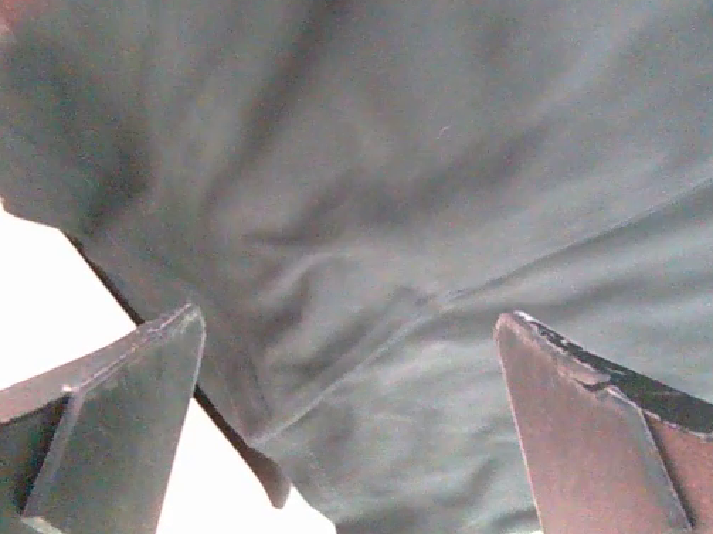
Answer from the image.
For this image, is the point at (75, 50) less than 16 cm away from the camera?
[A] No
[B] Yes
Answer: [A] No
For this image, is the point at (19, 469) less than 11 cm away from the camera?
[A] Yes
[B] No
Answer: [A] Yes
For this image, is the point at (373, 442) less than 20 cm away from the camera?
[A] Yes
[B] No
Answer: [B] No
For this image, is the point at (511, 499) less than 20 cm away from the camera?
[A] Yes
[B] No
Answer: [B] No
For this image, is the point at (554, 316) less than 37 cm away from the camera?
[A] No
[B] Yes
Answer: [B] Yes
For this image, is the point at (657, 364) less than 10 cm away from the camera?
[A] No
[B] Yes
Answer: [A] No
